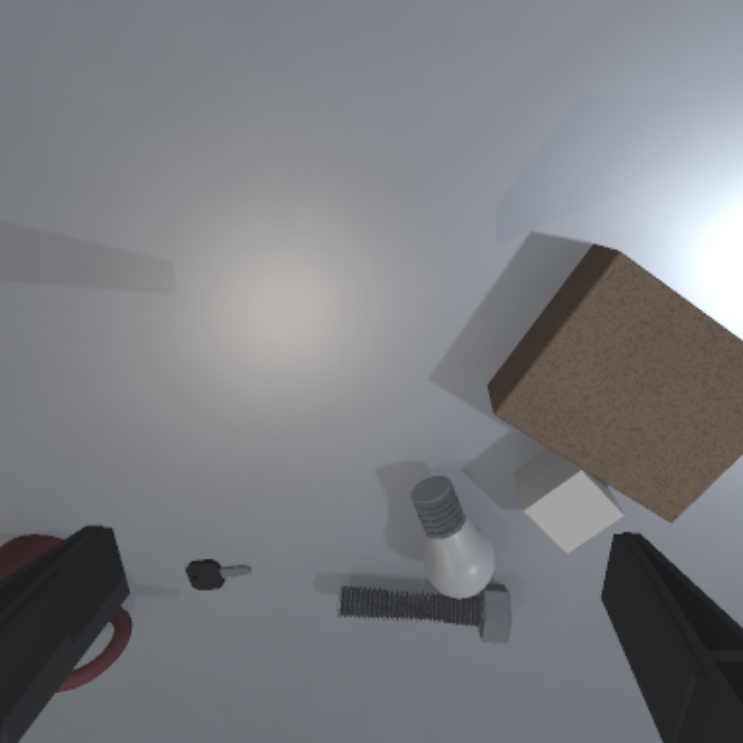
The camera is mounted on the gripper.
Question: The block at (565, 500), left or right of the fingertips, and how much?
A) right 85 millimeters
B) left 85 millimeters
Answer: A

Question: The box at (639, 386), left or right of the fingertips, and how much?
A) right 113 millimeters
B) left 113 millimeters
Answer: A

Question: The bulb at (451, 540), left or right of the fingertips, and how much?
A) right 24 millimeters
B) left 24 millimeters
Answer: A

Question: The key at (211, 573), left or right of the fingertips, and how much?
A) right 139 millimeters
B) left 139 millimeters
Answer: B

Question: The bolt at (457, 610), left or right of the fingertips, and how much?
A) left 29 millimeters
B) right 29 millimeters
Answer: B

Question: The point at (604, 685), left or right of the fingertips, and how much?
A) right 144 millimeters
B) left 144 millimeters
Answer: A

